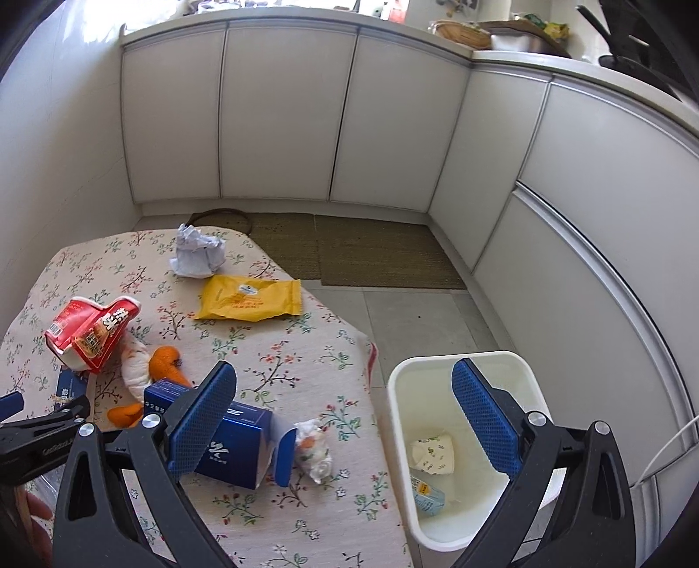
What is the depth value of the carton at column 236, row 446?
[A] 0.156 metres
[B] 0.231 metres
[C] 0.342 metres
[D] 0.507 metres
[A]

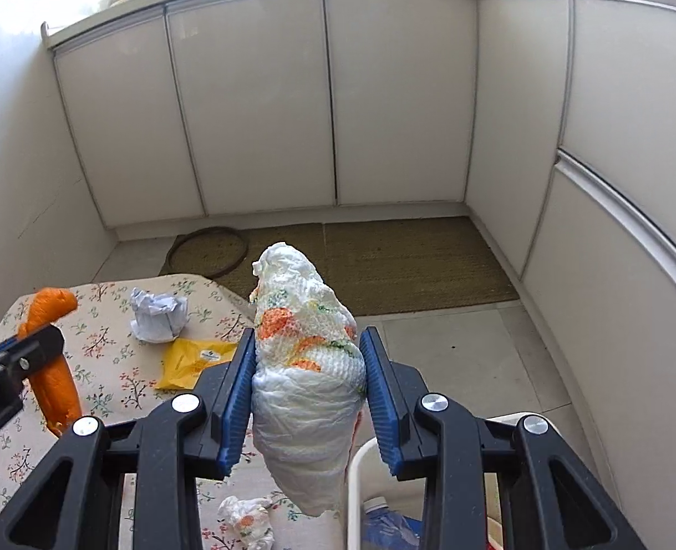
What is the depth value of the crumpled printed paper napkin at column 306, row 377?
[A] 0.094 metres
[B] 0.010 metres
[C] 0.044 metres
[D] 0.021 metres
[A]

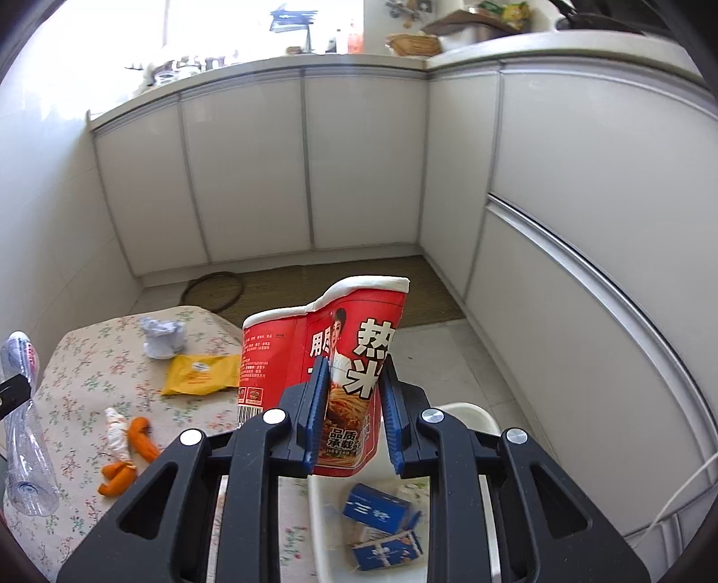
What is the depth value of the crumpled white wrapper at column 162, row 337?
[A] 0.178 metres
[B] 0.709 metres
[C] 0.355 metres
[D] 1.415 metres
[C]

